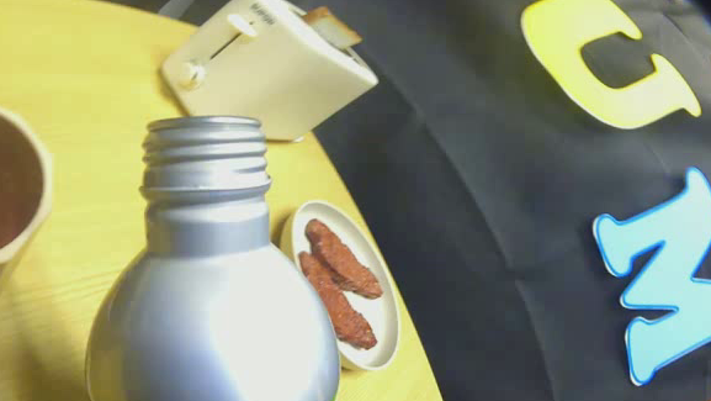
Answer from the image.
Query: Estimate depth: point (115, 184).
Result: Its depth is about 29.5 cm.
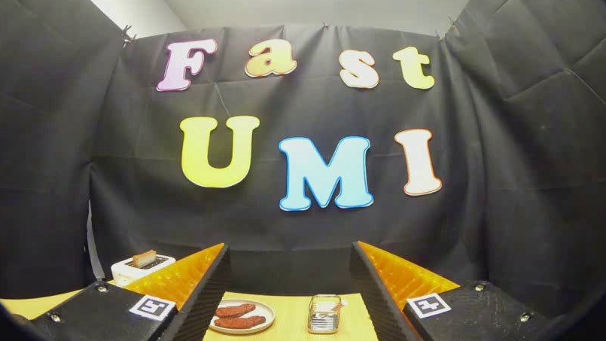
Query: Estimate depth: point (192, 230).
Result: Its depth is about 85.7 cm.
